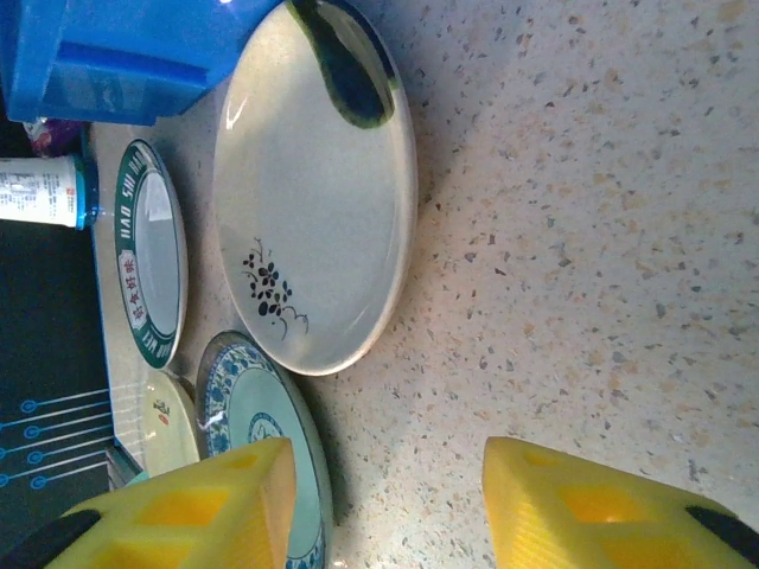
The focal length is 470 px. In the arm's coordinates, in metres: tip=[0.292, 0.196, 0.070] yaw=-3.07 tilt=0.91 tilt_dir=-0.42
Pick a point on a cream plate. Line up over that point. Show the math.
Cream plate: at (314, 166)
Going straight down, the gripper lands at: (545, 397)
Error right in the image ≈ -0.111 m
Error up in the image ≈ 0.081 m
Image right, in the arm's axes = (cos(yaw), sin(yaw)) = (cos(-3.07), sin(-3.07)) = (-0.997, -0.072)
Image up, in the arm's axes = (-sin(yaw), cos(yaw)) = (0.072, -0.997)
Move = error right × image right + error up × image up = -0.111 × (-0.997, -0.072) + 0.081 × (0.072, -0.997) = (0.116, -0.073) m
Goal = tip + move = (0.292, 0.196) + (0.116, -0.073) = (0.408, 0.123) m
Distance to move = √(0.116² + (-0.073)²) = 0.137 m
Lined up before the move (within 0.02 m)? 0.137 ≥ 0.02, so no
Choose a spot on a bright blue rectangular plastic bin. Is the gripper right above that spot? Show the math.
Bright blue rectangular plastic bin: at (133, 62)
Going straight down, the gripper lands at: (545, 397)
Error right in the image ≈ -0.186 m
Error up in the image ≈ 0.137 m
Image right, in the arm's axes = (cos(yaw), sin(yaw)) = (cos(-3.07), sin(-3.07)) = (-0.997, -0.072)
Image up, in the arm's axes = (-sin(yaw), cos(yaw)) = (0.072, -0.997)
Move = error right × image right + error up × image up = -0.186 × (-0.997, -0.072) + 0.137 × (0.072, -0.997) = (0.195, -0.123) m
Goal = tip + move = (0.292, 0.196) + (0.195, -0.123) = (0.487, 0.073) m
Distance to move = √(0.195² + (-0.123)²) = 0.231 m
Lined up (within 0.02 m)? 0.231 ≥ 0.02, so no
